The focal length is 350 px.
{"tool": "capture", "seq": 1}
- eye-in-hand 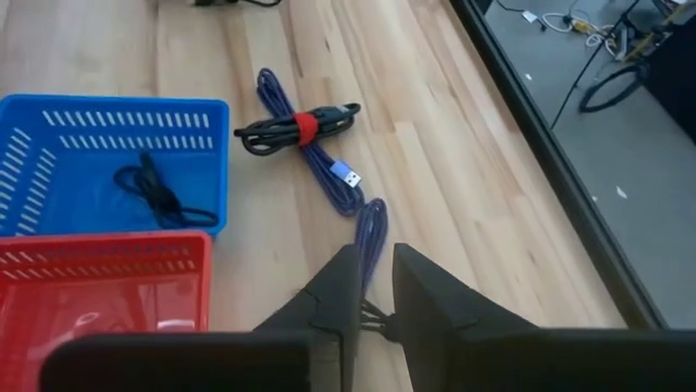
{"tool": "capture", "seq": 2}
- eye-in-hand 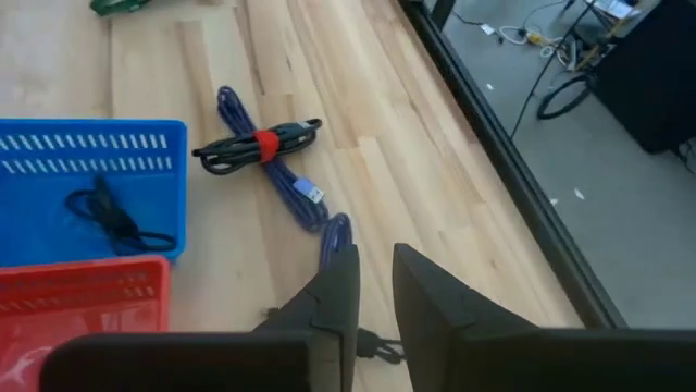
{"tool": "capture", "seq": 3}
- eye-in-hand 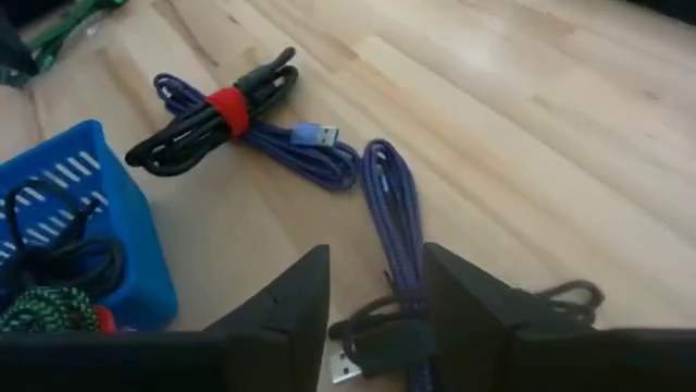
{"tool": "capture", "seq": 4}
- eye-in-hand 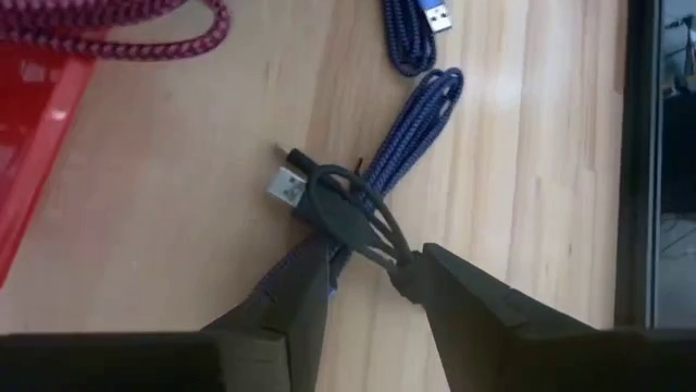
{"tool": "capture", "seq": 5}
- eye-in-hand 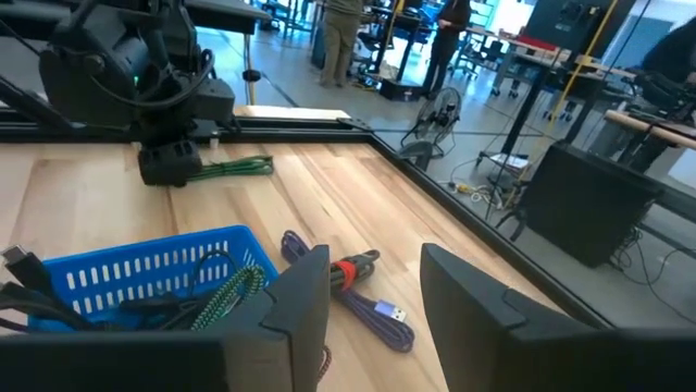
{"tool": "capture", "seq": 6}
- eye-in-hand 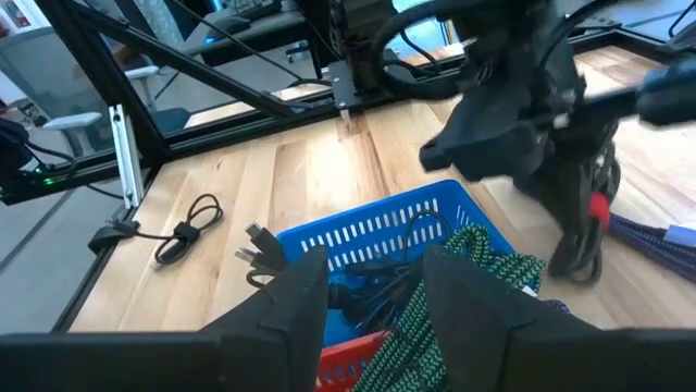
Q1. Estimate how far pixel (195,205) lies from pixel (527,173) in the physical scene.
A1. 36.4 centimetres

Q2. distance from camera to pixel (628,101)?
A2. 18.9 centimetres

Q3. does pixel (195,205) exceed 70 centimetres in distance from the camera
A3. no

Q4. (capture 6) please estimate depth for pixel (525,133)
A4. 16.8 centimetres

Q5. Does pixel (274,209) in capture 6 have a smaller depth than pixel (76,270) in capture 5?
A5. no

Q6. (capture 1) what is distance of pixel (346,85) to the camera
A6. 39.2 centimetres

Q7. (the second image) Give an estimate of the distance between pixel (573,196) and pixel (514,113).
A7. 51.4 centimetres

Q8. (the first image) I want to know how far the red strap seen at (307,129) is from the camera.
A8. 31.0 centimetres

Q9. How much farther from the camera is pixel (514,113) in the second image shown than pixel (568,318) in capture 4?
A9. 178.2 centimetres

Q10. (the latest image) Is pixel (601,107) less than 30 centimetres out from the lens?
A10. yes

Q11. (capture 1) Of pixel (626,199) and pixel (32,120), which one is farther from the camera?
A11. pixel (626,199)

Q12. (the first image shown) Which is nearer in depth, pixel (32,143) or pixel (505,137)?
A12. pixel (32,143)

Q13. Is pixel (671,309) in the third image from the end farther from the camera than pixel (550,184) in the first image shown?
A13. no

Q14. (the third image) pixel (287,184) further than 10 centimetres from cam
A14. yes

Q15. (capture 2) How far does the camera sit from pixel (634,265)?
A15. 151.7 centimetres

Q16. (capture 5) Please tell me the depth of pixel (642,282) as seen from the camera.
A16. 215.0 centimetres

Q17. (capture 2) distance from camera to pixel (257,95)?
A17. 38.2 centimetres

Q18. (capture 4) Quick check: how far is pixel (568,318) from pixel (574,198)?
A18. 23.5 centimetres

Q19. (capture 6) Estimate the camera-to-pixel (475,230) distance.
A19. 18.6 centimetres

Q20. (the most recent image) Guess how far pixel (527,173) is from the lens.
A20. 17.9 centimetres

